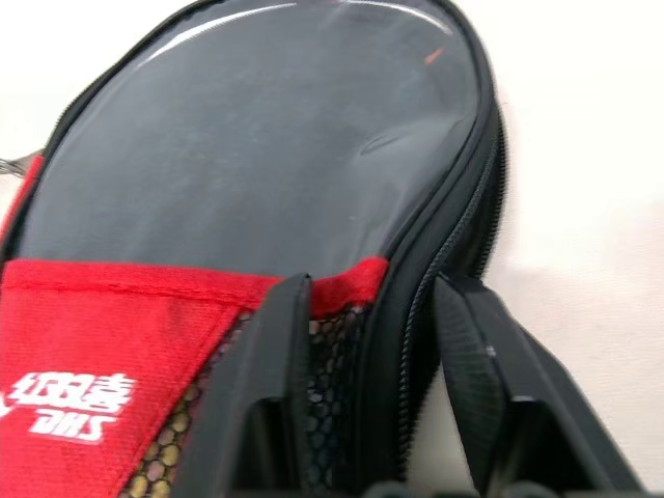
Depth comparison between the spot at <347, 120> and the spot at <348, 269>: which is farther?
The spot at <347, 120>
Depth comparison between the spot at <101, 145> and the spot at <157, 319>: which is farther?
The spot at <101, 145>
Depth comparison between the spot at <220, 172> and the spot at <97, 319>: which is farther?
The spot at <220, 172>
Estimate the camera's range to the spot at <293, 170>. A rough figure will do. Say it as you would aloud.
Thirteen centimetres
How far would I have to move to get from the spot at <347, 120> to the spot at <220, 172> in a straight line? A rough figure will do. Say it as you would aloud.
Five centimetres
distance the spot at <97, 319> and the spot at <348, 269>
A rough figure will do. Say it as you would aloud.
Seven centimetres
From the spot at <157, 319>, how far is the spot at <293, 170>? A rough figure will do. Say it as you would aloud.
Six centimetres
